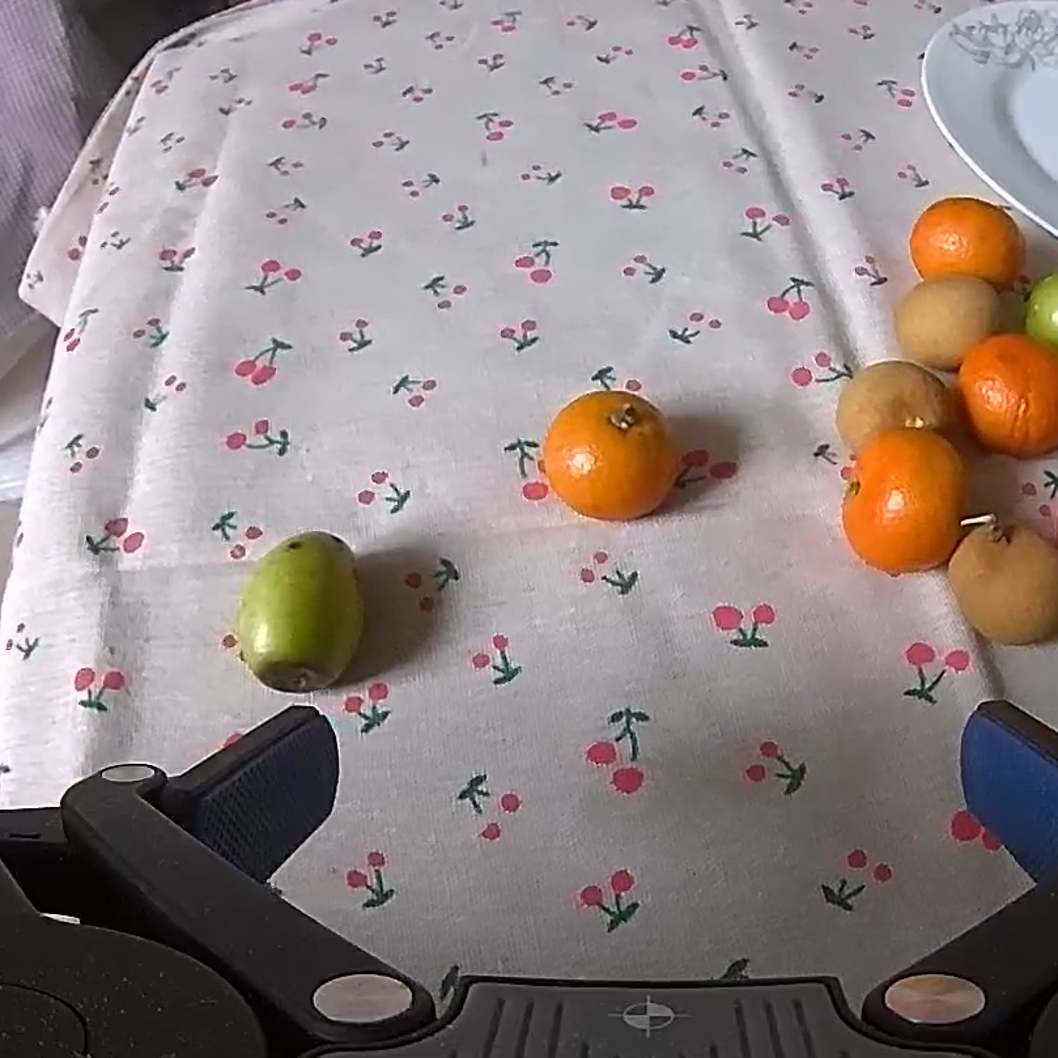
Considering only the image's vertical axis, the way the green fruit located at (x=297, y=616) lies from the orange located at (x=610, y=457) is down.
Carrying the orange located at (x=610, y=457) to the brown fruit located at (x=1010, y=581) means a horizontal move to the right in the frame.
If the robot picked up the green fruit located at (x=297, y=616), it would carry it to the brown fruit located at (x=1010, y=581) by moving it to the right in the frame.
